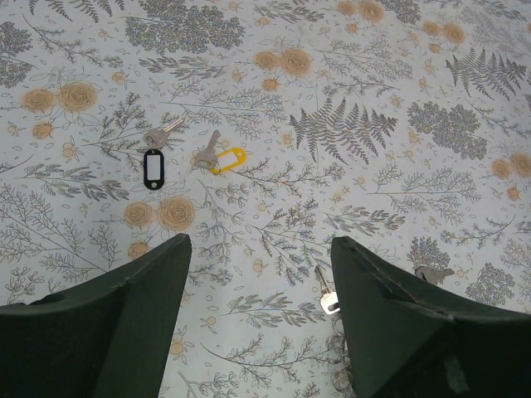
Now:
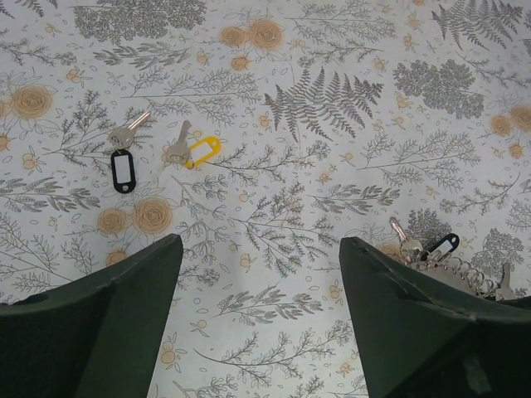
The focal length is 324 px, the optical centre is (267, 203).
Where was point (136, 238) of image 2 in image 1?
[159, 232]
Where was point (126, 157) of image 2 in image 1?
[158, 156]
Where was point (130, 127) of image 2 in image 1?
[165, 130]
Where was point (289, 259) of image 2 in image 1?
[298, 268]
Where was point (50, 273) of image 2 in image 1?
[75, 255]
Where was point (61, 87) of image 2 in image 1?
[106, 86]
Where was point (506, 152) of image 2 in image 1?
[504, 194]
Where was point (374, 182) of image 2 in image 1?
[382, 206]
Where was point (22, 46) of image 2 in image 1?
[76, 46]
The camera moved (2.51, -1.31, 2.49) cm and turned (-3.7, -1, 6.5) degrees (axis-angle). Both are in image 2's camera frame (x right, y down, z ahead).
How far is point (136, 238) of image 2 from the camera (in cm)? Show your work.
In image 1: (159, 232)
Lens distortion: small
Corrected for the turn = (159, 232) rotated by (3.7, 1, -6.5) degrees = (168, 223)
Disparity in x = 168 − 136 = 32 px
Pixels from centre = 168 − 267 = -99 px
Depth = (focal length × move right − pixels from centre × move ahead) / disparity = (324 × 2.51 − (-99) × 2.49) / 32 = (813.24 − (-246.51)) / 32 = 1059.75 / 32 = 33.1 cm
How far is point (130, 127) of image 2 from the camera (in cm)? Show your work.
In image 1: (165, 130)
Lens distortion: small
Corrected for the turn = (165, 130) rotated by (3.7, 1, -6.5) degrees = (161, 120)
Disparity in x = 161 − 130 = 31 px
Pixels from centre = 161 − 267 = -106 px
Depth = (focal length × move right − pixels from centre × move ahead) / disparity = (324 × 2.51 − (-106) × 2.49) / 31 = (813.24 − (-263.94)) / 31 = 1077.18 / 31 = 34.7 cm
